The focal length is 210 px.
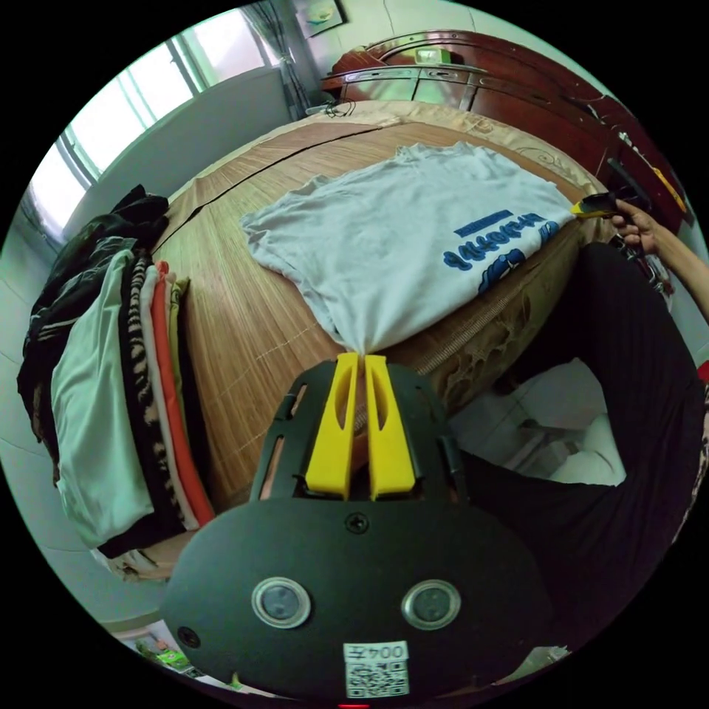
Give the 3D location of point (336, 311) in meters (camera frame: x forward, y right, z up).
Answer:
(0.224, -0.023, 0.054)

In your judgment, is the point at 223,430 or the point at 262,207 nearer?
the point at 223,430

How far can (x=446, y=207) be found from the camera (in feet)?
0.877

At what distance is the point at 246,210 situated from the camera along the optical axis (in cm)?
40.2

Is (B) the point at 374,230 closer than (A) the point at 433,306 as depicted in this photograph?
No

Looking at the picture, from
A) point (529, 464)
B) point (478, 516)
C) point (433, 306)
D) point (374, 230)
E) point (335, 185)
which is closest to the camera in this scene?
point (478, 516)

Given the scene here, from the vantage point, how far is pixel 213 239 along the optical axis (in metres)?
0.378

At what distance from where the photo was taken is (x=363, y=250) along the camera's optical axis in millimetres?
258

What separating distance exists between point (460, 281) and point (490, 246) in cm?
8.7

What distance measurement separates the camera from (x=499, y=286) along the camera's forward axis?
0.725ft

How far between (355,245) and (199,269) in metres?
0.346

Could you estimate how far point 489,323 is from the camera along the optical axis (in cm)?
21.7

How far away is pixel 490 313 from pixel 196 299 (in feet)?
1.554

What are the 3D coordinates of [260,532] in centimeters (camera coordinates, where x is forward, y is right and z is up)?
(4.1, -2.6, -4.6)

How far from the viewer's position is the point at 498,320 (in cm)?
21.9

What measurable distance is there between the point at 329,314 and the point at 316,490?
200 millimetres

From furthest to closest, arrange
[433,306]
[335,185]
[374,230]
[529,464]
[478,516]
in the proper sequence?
1. [529,464]
2. [335,185]
3. [374,230]
4. [433,306]
5. [478,516]

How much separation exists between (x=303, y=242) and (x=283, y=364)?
0.638 feet

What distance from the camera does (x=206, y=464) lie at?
0.202 metres

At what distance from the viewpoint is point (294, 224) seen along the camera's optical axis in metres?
0.311

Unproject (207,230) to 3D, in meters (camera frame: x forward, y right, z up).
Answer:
(0.406, -0.400, 0.346)

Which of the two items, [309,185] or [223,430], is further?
[309,185]

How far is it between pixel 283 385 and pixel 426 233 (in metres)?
0.273
